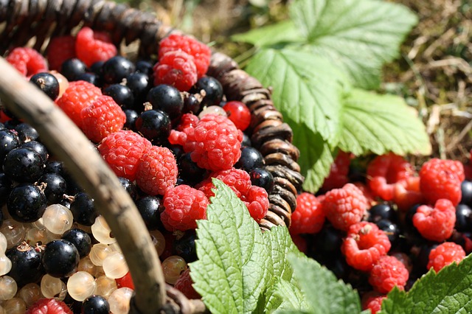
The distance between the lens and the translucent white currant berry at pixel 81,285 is 248 mm.
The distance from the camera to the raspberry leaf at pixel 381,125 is 341 mm.
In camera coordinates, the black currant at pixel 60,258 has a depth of 246 mm.
